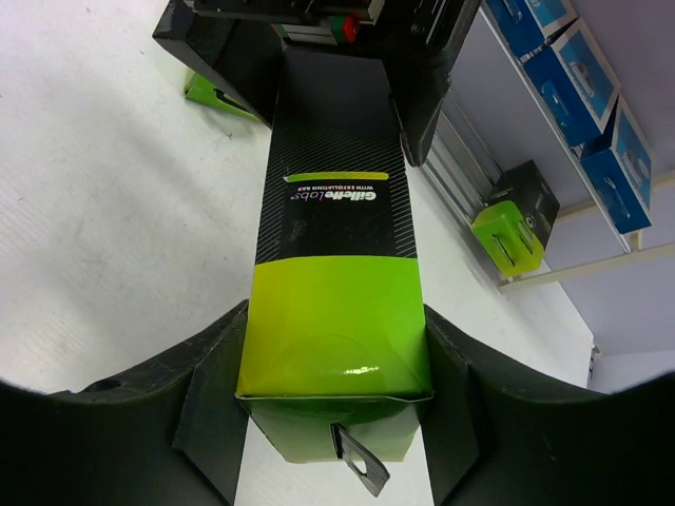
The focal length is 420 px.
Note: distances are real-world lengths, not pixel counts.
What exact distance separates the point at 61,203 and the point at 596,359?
3.109 ft

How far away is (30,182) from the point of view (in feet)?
0.99

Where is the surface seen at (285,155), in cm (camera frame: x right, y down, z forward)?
(-1.9, -3.6, 15.4)

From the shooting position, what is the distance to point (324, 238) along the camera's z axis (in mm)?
128

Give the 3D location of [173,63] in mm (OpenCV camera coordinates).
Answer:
(-160, -186, 407)

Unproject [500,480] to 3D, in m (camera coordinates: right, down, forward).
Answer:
(0.026, 0.036, 0.065)

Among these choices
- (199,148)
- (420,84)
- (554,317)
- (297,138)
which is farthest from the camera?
(554,317)

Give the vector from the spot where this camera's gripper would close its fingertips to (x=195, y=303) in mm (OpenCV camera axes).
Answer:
(-116, 25, 203)

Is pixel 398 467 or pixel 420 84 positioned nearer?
pixel 420 84

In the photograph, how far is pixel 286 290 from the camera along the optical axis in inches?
4.76

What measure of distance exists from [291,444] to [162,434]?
0.09 meters

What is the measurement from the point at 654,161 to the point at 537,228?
0.19 metres

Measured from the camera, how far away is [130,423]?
5.7 cm

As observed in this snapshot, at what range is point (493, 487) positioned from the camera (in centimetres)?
6.9

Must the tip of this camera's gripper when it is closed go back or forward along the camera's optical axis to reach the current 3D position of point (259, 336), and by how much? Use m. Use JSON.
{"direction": "back", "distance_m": 0.032}

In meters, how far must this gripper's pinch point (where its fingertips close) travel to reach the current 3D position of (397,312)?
0.04

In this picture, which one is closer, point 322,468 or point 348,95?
point 348,95

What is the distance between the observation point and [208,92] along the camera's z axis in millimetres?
394

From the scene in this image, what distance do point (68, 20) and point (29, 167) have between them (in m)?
0.15

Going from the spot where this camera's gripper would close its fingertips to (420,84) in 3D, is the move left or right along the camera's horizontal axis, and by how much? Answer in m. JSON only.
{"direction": "right", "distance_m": 0.031}

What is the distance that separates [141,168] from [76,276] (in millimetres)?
108

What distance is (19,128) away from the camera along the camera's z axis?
1.011 ft

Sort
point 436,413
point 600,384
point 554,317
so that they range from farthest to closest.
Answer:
point 600,384 > point 554,317 > point 436,413

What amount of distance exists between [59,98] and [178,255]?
157 millimetres

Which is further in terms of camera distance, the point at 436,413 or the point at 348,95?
the point at 348,95

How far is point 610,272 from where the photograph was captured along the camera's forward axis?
74.0cm

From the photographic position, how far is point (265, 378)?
11.3 cm
